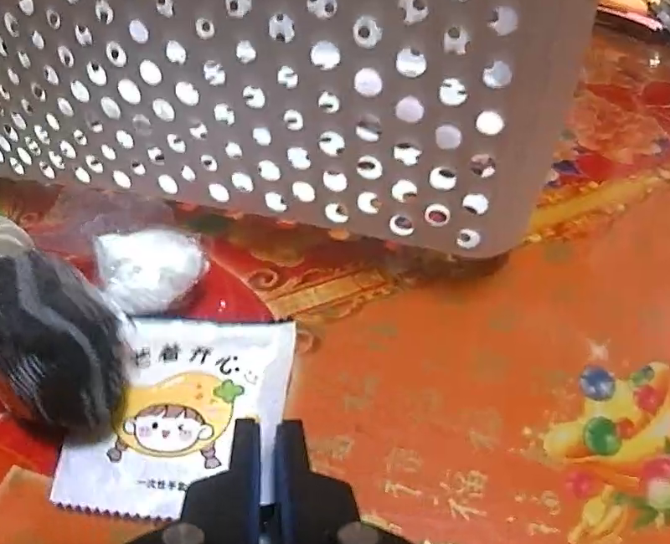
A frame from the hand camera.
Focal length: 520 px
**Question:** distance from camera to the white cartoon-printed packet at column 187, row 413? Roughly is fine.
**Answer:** I'd say 5 inches.

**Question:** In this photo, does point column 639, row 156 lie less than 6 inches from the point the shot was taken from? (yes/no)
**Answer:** No

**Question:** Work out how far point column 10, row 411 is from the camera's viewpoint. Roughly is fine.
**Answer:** The camera is 6 inches from point column 10, row 411.

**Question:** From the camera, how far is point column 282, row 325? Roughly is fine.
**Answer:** It's about 6 inches away.

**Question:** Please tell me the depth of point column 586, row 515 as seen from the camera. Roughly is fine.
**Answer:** Roughly 5 inches from the viewpoint.

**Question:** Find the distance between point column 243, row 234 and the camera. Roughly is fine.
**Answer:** About 8 inches from the camera.

